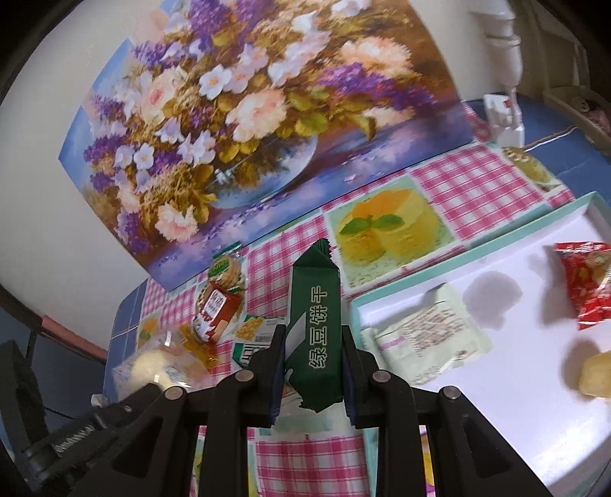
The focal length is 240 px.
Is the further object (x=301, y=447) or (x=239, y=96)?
(x=239, y=96)

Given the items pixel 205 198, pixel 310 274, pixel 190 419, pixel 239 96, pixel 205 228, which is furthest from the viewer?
pixel 205 228

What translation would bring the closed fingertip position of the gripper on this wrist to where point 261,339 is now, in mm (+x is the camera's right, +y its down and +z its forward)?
(-47, 31, 86)

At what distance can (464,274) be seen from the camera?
165mm

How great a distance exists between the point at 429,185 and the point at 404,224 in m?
0.07

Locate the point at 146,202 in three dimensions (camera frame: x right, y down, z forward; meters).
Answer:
(-0.260, -0.105, 0.296)

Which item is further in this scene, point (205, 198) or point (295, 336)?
point (205, 198)

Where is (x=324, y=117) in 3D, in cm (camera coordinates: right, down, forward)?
(1.7, -17.5, 22.8)

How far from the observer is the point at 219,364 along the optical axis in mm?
262

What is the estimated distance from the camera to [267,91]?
20.8cm

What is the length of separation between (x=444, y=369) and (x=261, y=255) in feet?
0.86

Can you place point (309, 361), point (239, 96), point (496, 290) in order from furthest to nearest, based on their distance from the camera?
point (239, 96) → point (496, 290) → point (309, 361)

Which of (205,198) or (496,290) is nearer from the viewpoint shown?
(496,290)

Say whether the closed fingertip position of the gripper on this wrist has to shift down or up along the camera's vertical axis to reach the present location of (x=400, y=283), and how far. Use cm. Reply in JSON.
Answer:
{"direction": "up", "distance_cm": 2.6}

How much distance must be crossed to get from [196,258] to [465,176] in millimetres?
415

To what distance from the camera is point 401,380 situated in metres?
0.07

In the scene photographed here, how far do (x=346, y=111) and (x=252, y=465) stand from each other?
398 mm

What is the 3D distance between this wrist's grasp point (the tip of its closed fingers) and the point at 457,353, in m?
0.10

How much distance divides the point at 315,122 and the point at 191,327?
12.22 inches

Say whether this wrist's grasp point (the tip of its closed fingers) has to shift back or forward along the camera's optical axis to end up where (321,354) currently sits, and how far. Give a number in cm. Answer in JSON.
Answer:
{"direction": "back", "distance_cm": 3.3}

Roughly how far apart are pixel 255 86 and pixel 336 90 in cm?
9.3

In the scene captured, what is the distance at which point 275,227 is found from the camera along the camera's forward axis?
12.88 inches

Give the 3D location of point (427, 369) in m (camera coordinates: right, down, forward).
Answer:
(0.080, 0.068, 0.135)

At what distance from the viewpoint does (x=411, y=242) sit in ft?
0.70

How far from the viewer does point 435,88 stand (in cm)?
18.8

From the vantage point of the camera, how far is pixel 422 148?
0.24 m

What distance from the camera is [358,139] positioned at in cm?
24.4
